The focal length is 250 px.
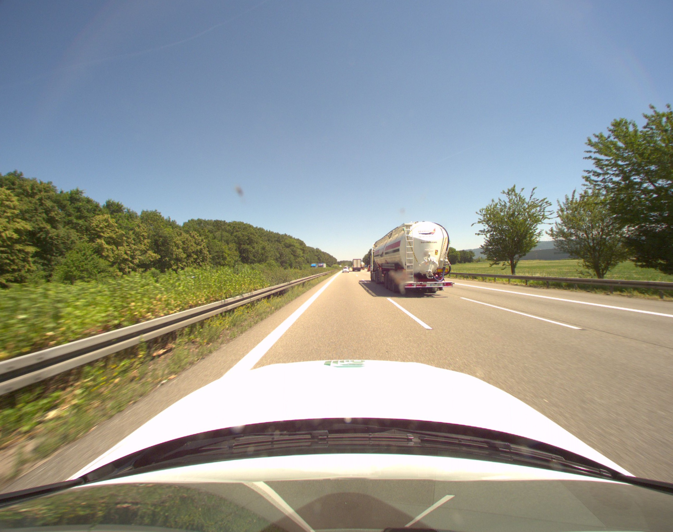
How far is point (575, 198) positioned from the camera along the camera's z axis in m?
20.5

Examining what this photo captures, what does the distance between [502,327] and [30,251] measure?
150 ft

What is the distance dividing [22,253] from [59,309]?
138 feet

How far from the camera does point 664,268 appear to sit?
599 inches

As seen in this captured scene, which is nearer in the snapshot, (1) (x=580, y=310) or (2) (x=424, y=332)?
(2) (x=424, y=332)

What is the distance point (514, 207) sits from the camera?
94.2 ft

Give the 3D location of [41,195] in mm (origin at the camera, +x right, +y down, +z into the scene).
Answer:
(-38228, -8633, 32158)

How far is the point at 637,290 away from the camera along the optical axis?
44.3 ft

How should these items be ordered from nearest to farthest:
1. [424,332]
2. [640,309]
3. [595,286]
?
[424,332] → [640,309] → [595,286]

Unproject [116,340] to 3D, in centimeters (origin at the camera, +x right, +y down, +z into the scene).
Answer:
(-311, 104, 350)

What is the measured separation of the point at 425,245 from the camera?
11135mm

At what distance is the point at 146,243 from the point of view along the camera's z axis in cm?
4820

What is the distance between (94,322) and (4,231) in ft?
132

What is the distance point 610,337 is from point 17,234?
46690 millimetres

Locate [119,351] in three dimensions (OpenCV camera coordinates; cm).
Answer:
(-305, 117, 346)

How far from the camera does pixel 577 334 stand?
17.8 feet

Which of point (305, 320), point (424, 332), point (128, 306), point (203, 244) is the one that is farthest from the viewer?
point (203, 244)

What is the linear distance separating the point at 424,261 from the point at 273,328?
24.7 ft

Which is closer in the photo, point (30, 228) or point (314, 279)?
point (314, 279)

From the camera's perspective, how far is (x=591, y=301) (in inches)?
395

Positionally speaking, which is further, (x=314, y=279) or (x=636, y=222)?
(x=314, y=279)

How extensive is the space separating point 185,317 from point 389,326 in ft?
14.9

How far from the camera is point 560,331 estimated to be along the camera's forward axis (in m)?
5.58
